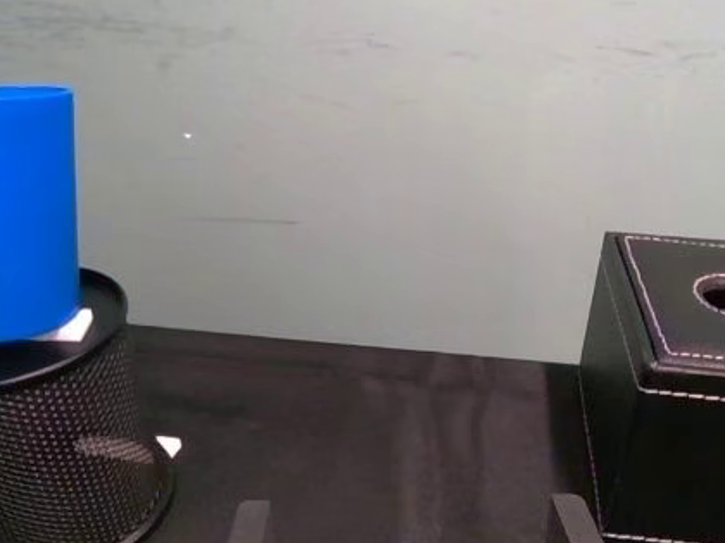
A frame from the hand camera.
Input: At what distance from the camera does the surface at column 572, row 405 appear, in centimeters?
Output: It's about 36.4 cm away.
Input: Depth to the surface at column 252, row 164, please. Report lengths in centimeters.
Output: I'd estimate 69.4 cm.
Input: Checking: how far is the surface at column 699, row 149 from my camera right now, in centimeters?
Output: Roughly 63.1 cm from the viewpoint.
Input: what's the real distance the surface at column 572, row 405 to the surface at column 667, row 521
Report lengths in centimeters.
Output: Estimated: 10.2 cm.
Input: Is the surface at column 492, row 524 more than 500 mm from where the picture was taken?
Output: no
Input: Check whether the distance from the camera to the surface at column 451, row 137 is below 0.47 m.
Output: no
